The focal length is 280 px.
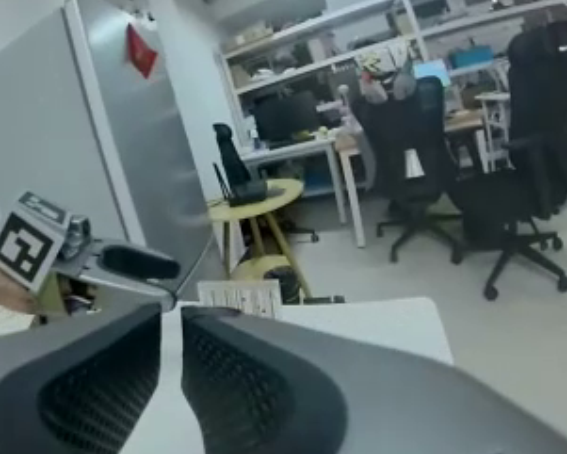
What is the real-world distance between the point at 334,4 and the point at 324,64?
1.604m

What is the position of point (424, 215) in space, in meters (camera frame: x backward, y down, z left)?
(-2.074, -0.051, -0.987)

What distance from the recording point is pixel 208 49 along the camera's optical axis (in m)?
2.558

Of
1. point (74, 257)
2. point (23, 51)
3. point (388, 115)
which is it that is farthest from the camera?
point (388, 115)

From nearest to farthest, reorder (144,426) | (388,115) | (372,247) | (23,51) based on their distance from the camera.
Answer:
(144,426) → (23,51) → (388,115) → (372,247)

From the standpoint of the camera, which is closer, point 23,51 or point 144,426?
point 144,426

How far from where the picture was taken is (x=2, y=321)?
45.6 centimetres

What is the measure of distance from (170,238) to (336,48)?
303.3 centimetres

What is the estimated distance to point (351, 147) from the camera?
193.8 cm

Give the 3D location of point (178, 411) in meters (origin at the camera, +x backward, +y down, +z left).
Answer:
(-0.310, 0.227, 0.106)

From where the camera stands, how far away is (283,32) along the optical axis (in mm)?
2517

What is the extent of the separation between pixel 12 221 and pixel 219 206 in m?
1.208

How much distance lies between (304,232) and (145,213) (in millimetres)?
1980

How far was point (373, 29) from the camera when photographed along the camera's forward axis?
3309 millimetres

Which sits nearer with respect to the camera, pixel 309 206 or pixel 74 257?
pixel 74 257

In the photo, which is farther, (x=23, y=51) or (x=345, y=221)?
(x=345, y=221)

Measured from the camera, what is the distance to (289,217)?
2.936 metres

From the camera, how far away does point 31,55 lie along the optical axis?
17.17 inches

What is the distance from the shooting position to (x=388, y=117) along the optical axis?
1.553 metres

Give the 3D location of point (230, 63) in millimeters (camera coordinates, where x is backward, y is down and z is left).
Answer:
(-2877, -1850, 498)

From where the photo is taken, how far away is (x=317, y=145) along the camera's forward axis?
7.976 feet

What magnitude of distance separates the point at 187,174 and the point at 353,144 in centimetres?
138.2

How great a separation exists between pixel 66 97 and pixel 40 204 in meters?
0.484
